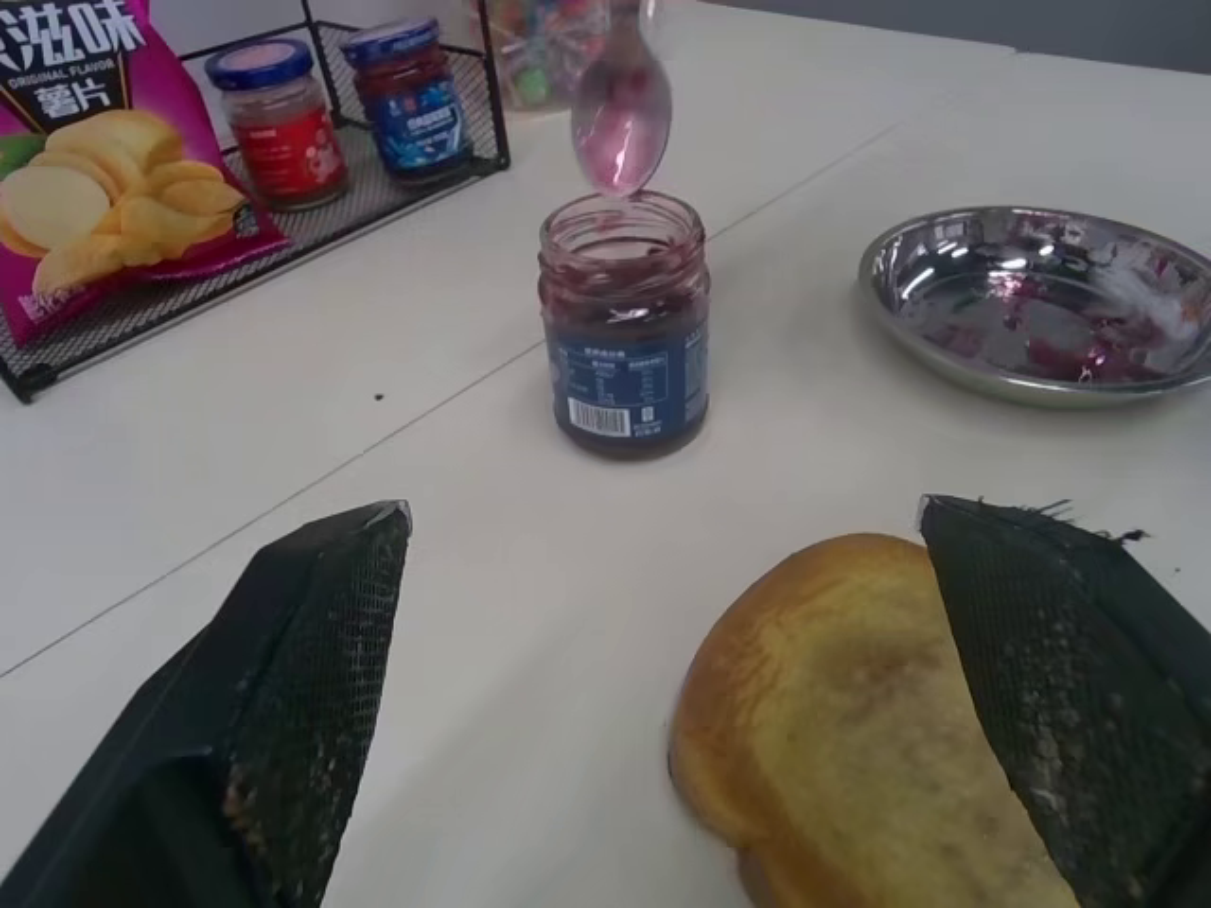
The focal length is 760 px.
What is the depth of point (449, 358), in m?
0.33
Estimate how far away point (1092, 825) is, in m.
0.07
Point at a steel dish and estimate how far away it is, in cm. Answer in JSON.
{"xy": [1045, 305], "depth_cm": 31.2}
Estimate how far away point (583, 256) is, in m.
0.24
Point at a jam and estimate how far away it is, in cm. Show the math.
Location: (625, 322)
Edge pixels: (624, 195), (624, 453)
Size in the image = 453 − 195 = 258 px
True size ≈ 8.6 cm
Distance from the camera = focal length × true size ÷ size in the image = 760 × 8.6 ÷ 258 = 25.3 cm
